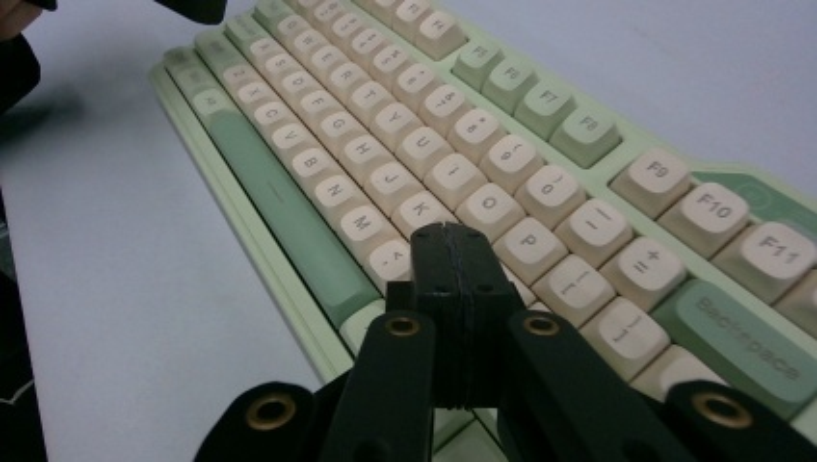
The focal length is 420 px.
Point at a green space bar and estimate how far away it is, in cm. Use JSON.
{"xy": [342, 287], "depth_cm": 13.7}
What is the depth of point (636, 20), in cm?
23.2
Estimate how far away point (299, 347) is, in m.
0.156
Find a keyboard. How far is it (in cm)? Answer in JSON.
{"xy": [370, 124], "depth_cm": 17.7}
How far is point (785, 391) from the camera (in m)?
0.100
